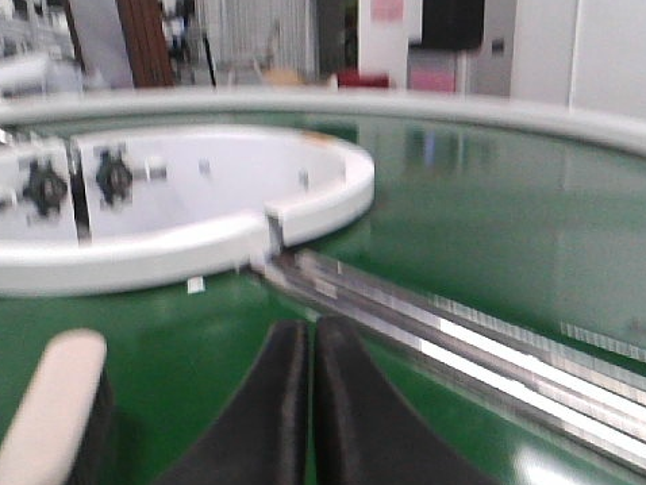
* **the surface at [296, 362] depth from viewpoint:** 107 mm
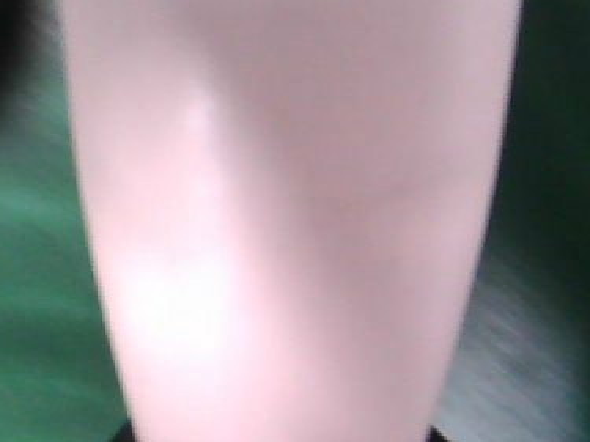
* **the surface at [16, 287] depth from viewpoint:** 150 mm
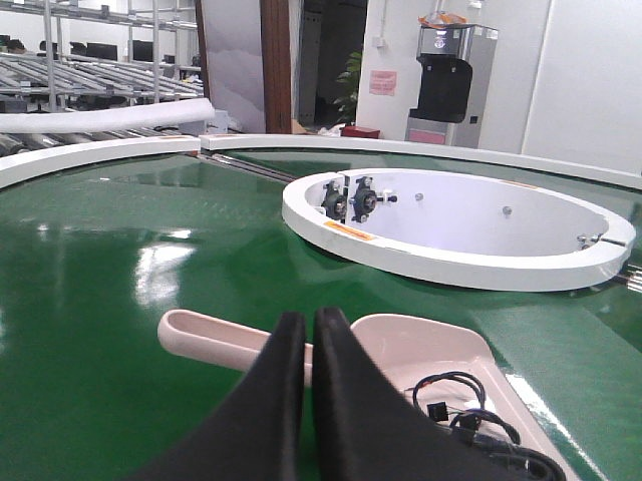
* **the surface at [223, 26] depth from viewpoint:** 2089 mm
